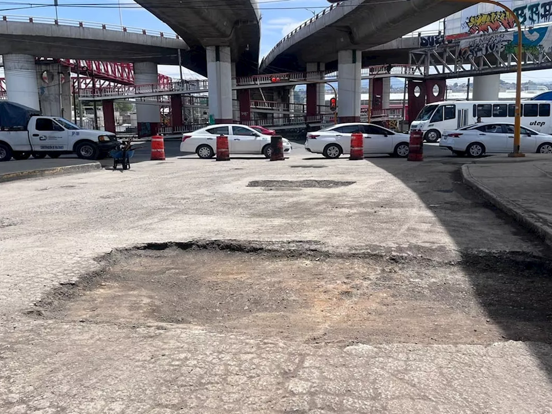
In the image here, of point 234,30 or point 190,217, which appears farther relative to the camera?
point 234,30

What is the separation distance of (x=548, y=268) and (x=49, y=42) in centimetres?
5021

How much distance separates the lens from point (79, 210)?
28.7 ft

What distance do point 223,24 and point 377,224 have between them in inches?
1274

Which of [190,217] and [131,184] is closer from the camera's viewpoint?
[190,217]

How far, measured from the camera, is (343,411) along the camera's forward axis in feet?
8.71

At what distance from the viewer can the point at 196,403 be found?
2.76 meters

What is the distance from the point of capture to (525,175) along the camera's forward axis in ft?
38.4

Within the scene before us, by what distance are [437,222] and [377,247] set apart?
1771mm

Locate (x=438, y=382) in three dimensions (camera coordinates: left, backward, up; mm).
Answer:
(-975, -2936, -1048)

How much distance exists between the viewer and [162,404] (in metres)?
2.77

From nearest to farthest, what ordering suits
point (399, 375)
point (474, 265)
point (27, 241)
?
point (399, 375)
point (474, 265)
point (27, 241)

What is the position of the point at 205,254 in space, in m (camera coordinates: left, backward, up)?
(0.83, -5.90, -0.57)

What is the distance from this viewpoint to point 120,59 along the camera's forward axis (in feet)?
183

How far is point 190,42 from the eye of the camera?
4655cm

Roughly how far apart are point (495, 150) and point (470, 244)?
15873mm

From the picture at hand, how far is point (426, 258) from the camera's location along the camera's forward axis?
5428 millimetres

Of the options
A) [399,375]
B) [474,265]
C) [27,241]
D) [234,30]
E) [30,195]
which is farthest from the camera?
[234,30]

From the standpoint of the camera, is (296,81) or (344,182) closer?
(344,182)

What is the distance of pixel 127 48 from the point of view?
50.4 meters

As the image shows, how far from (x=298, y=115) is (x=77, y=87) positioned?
29.9 meters

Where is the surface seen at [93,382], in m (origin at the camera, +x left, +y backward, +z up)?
(1.09, -3.01, -1.05)

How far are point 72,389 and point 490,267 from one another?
4.19m
